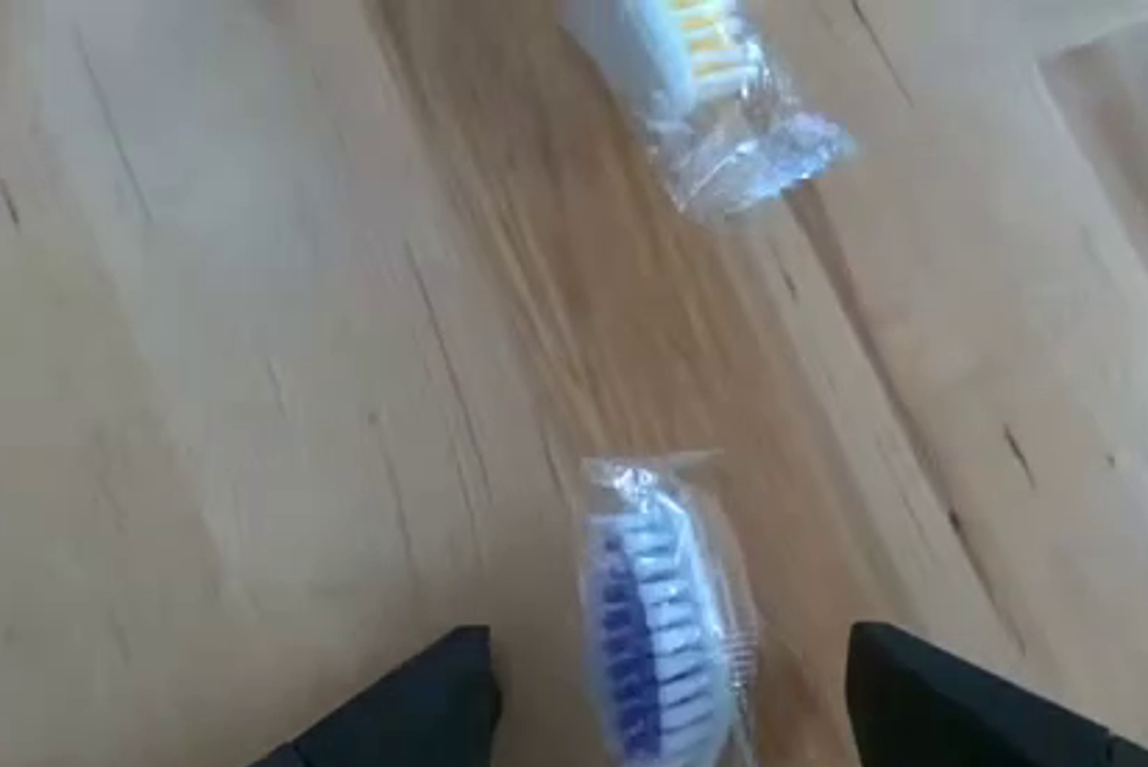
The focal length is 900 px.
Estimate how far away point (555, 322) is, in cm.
9.6
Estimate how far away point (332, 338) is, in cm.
9.2
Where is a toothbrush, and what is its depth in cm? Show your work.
Location: (639, 698)
Endpoints: (615, 750), (724, 746)
Size in pixels = √((724 - 615)² + (750 - 746)²) = 109 px
Real size ≈ 1.1 cm
Depth = focal length · real size / size in pixels = 900 · 1.1 / 109 = 9.1 cm
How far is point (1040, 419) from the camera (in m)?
0.101
